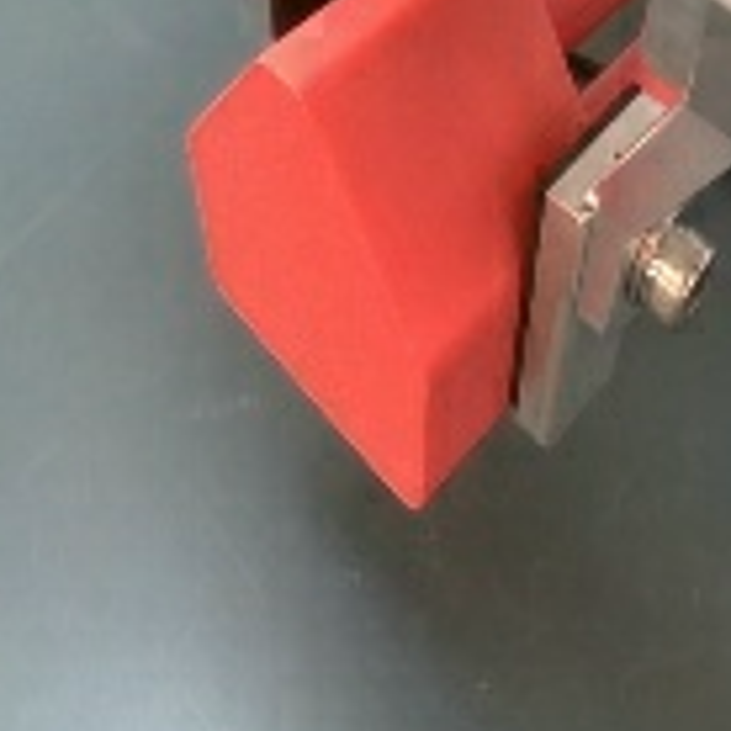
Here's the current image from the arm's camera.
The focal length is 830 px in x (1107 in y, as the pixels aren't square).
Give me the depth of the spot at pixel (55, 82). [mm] 257 mm
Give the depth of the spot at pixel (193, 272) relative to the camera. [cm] 21.9 cm
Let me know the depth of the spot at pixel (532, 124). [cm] 12.1 cm
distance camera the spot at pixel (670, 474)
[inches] 7.5 in
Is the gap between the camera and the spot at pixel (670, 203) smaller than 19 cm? Yes
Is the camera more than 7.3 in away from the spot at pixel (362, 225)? No
